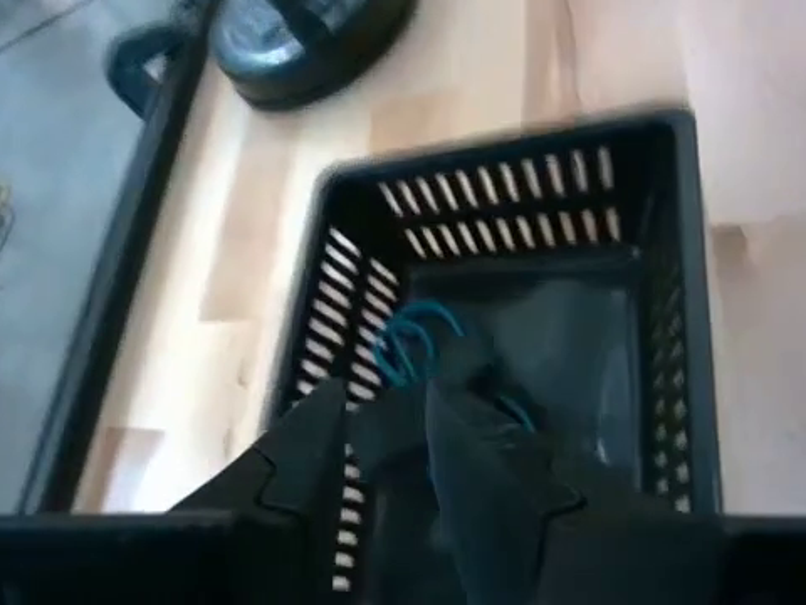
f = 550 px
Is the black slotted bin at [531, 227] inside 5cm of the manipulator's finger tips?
No.

